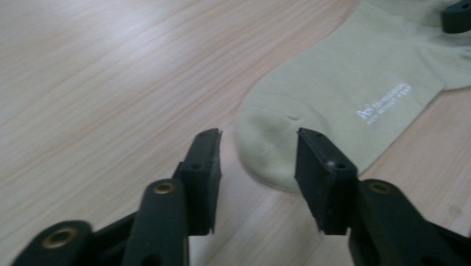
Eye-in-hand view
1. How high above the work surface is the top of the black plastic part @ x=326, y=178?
Roughly 4.3 cm
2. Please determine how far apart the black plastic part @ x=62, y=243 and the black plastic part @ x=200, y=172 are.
Roughly 4.5 cm
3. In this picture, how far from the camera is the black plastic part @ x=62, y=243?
Roughly 6.6 cm
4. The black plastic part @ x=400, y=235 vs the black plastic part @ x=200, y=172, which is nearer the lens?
The black plastic part @ x=400, y=235
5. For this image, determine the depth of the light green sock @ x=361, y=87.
Roughly 15.9 cm
